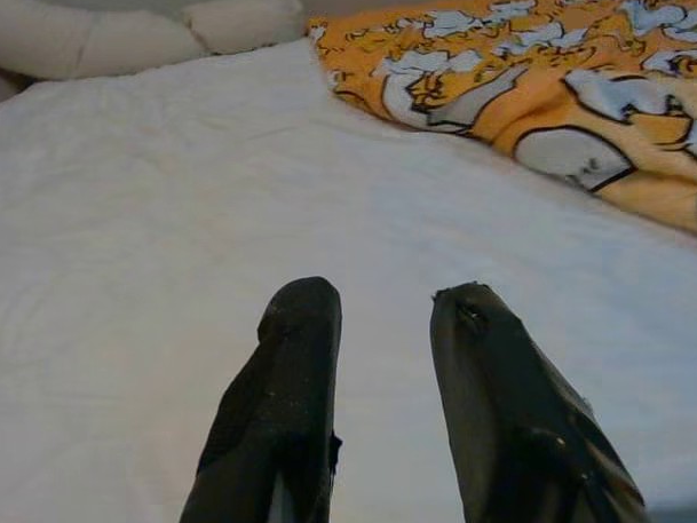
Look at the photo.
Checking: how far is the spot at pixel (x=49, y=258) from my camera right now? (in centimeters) 50.5 cm
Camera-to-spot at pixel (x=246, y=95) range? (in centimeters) 84.5 cm
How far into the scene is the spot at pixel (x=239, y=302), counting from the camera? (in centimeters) 41.3 cm
